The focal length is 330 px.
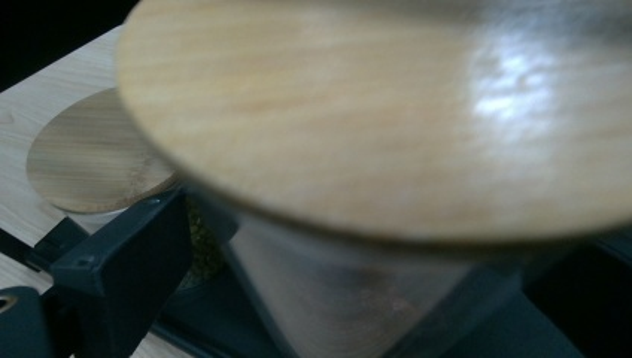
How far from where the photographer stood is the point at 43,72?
13.53 inches

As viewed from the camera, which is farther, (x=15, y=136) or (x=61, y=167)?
(x=15, y=136)

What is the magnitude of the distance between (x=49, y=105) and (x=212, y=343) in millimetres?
291

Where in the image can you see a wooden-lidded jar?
[388, 127]

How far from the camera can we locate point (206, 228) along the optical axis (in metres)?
0.149

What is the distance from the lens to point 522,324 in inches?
6.27

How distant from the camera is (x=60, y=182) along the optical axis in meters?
0.116

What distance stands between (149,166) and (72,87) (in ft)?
0.941

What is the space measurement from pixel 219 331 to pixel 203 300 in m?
0.019

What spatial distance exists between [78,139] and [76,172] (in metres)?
0.018

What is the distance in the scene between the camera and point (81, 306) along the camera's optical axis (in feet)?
0.187

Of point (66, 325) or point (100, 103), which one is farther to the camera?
point (100, 103)

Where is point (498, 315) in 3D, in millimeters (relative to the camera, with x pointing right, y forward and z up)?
(93, 163, -69)

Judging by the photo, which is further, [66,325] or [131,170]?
[131,170]

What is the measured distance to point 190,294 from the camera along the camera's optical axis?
0.567ft

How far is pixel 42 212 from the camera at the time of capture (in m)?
0.225

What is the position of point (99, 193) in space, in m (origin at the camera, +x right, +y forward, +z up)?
(-0.076, 0.113, -0.005)

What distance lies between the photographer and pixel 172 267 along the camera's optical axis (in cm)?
8.0
